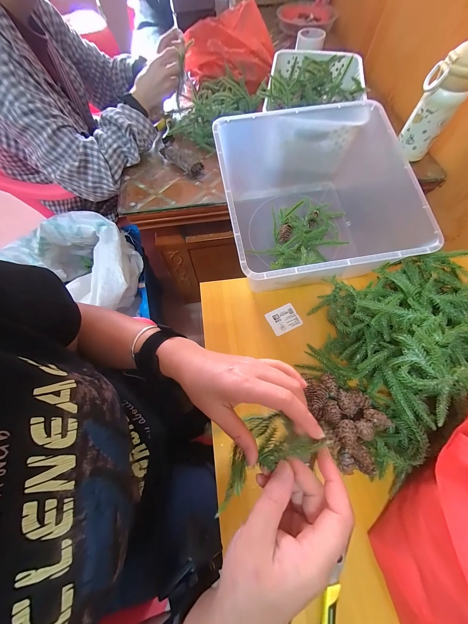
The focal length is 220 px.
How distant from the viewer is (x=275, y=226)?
45.2 centimetres

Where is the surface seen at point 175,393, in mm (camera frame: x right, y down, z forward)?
(-115, 160, 428)

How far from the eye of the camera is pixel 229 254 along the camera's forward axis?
2.355 feet

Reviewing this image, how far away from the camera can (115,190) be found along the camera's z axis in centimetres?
56.0

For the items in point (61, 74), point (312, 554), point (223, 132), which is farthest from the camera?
point (61, 74)

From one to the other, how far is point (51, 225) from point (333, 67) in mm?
873

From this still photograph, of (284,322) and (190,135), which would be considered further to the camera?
(190,135)

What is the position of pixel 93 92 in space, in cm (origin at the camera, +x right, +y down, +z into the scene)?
(-45.8, -71.6, 71.4)

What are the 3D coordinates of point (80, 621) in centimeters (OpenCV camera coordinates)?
(-10.1, 20.4, 14.5)

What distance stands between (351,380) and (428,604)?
0.232 metres

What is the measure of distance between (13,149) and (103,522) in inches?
32.03

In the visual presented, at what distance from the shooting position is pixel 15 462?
157mm

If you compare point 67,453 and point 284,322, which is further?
point 284,322

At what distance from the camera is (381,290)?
361 millimetres

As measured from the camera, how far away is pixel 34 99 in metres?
0.435

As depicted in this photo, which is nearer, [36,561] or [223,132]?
[36,561]

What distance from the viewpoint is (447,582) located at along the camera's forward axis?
0.211 meters

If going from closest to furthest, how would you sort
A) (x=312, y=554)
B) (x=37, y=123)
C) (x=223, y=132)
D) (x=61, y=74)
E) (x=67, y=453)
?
(x=312, y=554), (x=67, y=453), (x=223, y=132), (x=37, y=123), (x=61, y=74)

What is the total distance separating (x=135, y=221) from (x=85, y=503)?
0.523 m

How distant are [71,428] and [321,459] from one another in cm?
20.5

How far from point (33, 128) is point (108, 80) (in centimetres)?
43.0

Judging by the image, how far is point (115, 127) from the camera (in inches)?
20.27

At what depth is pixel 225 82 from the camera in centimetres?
56.5
